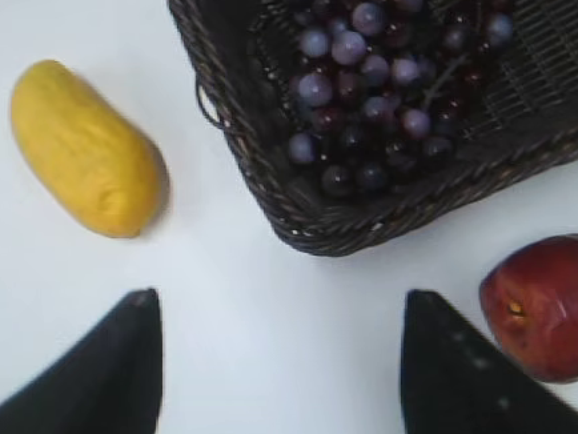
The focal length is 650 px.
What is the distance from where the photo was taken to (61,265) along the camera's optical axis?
1.382ft

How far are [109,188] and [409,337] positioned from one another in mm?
284

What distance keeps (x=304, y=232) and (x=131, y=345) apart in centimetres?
22.3

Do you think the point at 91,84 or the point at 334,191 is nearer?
the point at 334,191

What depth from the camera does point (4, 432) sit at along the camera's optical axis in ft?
0.25

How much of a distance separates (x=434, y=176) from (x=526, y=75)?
0.13m

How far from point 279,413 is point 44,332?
0.510 ft

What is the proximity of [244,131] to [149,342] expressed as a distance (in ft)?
0.73

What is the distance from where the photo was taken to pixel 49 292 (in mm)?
420

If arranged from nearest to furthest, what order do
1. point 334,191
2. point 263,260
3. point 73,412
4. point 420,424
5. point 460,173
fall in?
point 73,412 < point 420,424 < point 460,173 < point 334,191 < point 263,260

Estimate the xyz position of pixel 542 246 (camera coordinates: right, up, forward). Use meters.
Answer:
(0.137, -0.016, 0.363)

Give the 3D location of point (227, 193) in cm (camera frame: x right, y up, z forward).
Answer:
(-4.0, 1.5, 42.3)

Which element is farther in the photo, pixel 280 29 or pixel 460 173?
pixel 280 29

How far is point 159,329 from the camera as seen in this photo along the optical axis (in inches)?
4.57

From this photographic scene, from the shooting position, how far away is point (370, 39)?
1.275 feet

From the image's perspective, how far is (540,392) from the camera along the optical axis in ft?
0.29

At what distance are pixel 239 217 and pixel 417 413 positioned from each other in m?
0.32

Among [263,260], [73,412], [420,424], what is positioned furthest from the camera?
[263,260]

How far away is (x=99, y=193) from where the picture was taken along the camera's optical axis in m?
0.37

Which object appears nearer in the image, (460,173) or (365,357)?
(460,173)

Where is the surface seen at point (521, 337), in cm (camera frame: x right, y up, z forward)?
(12.4, -6.4, 36.3)

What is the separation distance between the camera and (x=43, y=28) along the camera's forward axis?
1.412 feet

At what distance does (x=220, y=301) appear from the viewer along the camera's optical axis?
42.0 cm
